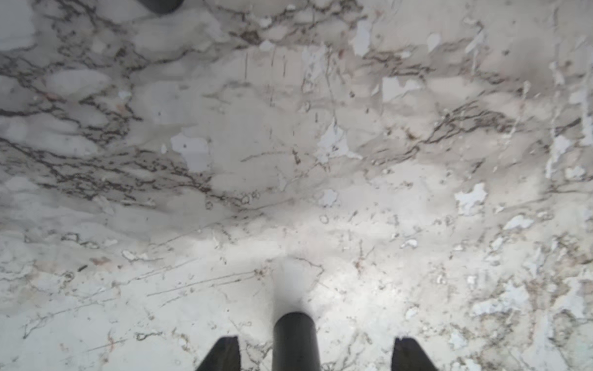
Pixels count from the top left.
how far is it the surface at (298, 296) to the surface at (29, 84)
Round it. Spell it out. -> thirteen centimetres
Give me the range from the camera to the surface at (26, 23). Round it. Spell it out. -> twelve centimetres
Depth estimate for the surface at (591, 157), please. Round it. Spell it out. -> fifteen centimetres
depth from camera for the surface at (29, 84)
Round it. Spell it out. -> thirteen centimetres
What's the range from the camera to the surface at (580, 43)? Round it. Spell it out. -> fourteen centimetres
Where along the depth axis is the surface at (295, 149), counting from the camera? Round it. Spell it out. -> fourteen centimetres
How far off is the surface at (525, 222) from whoever took this picture? Round it. Spell it out. -> fifteen centimetres
